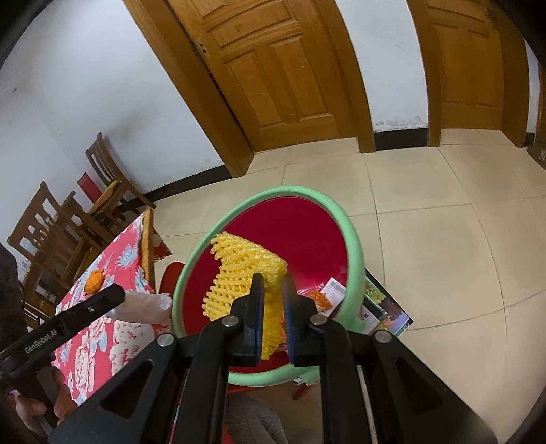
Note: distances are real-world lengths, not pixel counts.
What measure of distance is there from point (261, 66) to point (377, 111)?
2.443ft

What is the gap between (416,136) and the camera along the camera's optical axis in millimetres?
922

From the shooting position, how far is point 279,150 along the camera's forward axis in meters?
1.485

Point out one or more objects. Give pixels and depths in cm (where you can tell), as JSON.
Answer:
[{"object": "yellow foam net", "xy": [239, 270]}, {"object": "red basin", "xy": [351, 239], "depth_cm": 18.7}]

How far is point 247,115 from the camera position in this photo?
4.403ft

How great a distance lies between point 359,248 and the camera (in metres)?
0.182

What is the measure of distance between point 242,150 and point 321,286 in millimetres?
1276

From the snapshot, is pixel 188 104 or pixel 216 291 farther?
pixel 188 104

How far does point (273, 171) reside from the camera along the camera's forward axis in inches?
52.77

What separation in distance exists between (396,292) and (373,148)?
0.843m

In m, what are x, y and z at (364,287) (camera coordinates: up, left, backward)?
(-0.055, -0.084, -0.171)

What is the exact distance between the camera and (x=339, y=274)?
39.9cm

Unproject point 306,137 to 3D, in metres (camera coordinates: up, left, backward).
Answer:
(0.624, -0.250, -1.364)

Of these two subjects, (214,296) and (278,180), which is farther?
(278,180)

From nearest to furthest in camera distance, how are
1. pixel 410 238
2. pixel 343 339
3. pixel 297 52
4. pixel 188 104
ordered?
pixel 343 339, pixel 410 238, pixel 297 52, pixel 188 104

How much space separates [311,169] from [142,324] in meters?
1.161

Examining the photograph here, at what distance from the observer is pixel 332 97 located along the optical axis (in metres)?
1.083

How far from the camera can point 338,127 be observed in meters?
1.233
